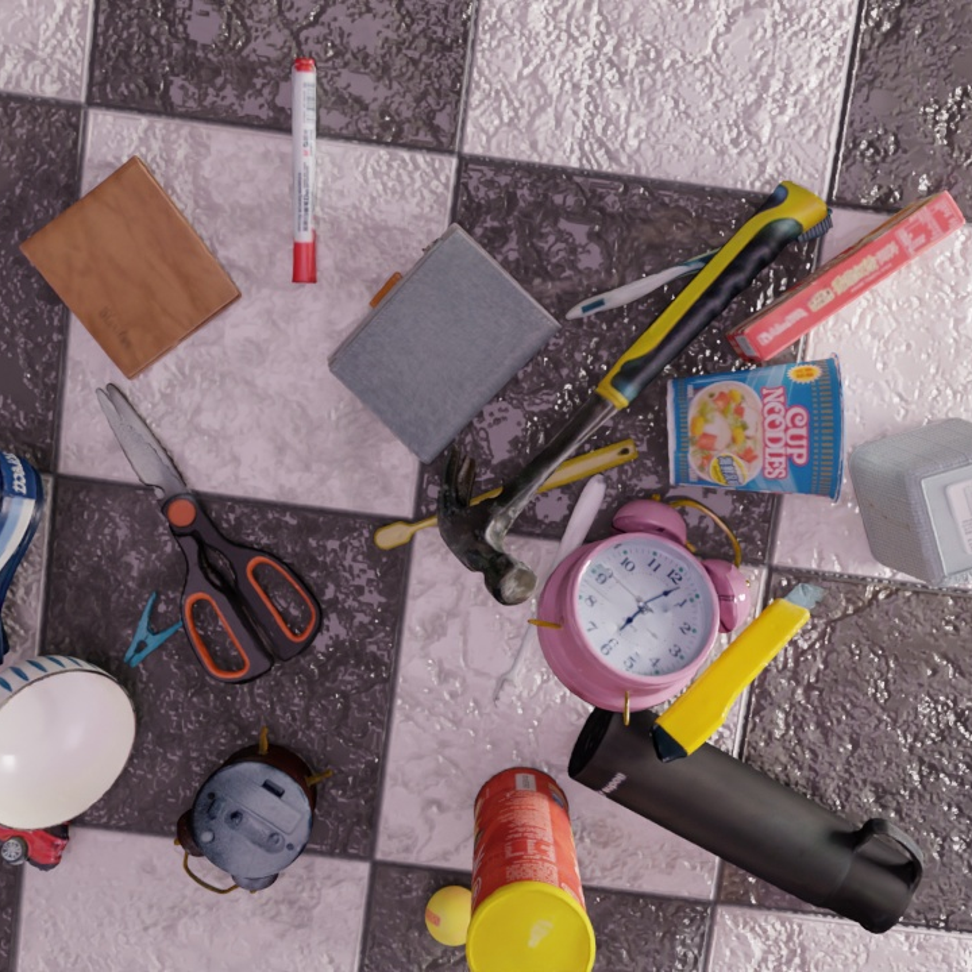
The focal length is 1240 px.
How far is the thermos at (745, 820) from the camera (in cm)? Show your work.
Edge pixels: (577, 737), (913, 894)
Physical size parallel to the image plane ≈ 25.5 cm
Apparent size = √((913 - 577)² + (894 - 737)²) = 371 px
Distance = focal length · physical size / apparent size = 1240 · 25.5 / 371 = 85.2 cm
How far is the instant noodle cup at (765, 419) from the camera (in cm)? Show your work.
Edge pixels: (667, 427), (843, 427)
Physical size parallel to the image plane ≈ 11.5 cm
Apparent size = 843 - 667 = 176 px
Distance = focal length · physical size / apparent size = 1240 · 11.5 / 176 = 81.0 cm
